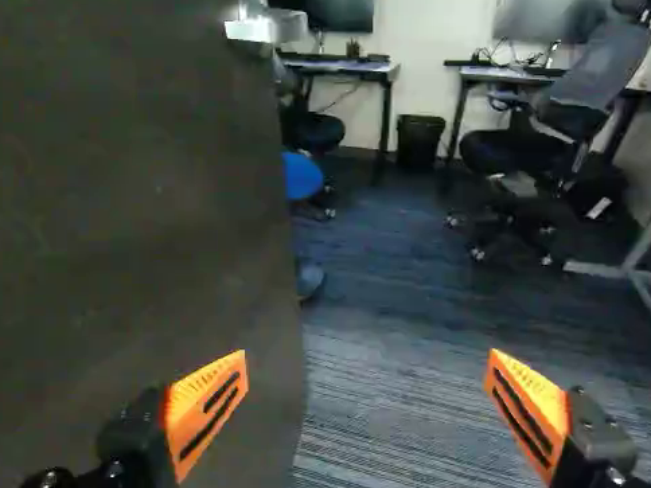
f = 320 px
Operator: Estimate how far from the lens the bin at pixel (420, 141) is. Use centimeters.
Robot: 256.7 centimeters
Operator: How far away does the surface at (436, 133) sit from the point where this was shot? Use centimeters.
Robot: 254.7 centimeters
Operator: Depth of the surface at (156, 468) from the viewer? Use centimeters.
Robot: 10.9 centimeters
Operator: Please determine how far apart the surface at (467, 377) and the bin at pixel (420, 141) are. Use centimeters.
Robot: 197.5 centimeters
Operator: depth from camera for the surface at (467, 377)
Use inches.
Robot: 42.4 inches
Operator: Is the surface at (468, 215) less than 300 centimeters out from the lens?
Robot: yes
